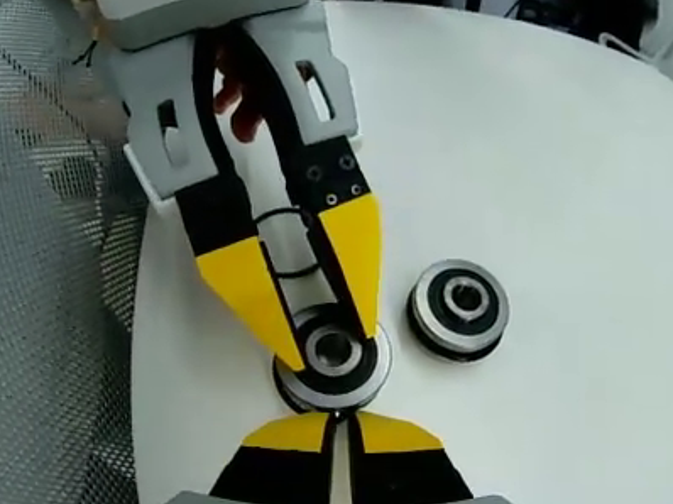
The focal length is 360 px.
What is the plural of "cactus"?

Cacti or cactuses

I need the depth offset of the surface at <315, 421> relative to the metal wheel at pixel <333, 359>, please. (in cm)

-2.8

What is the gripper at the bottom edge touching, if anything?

Its yellow fingertips are at the edge of a round silver and black part, and appear to be touching it.

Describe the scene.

Two round, silver and black bearing-like parts sit on a white table with a curved edge. A gripper with yellow-tipped fingers reaches in from the top left, and another pair of yellow-tipped fingers is at the bottom edge. Grey mesh is visible on the left.

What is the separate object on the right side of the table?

A round metal bearing or wheel

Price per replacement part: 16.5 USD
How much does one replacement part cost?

One replacement part costs 16.5 USD.

